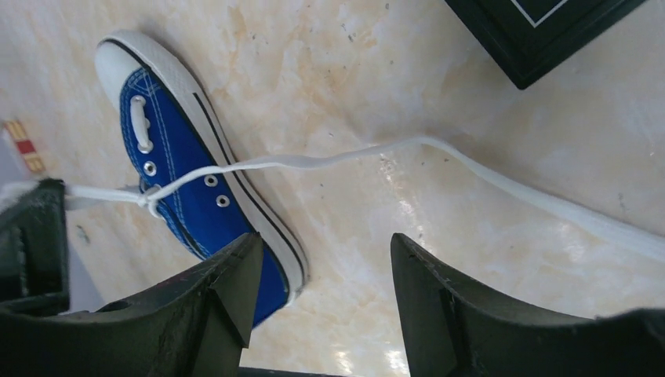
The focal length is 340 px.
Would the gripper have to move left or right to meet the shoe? Left.
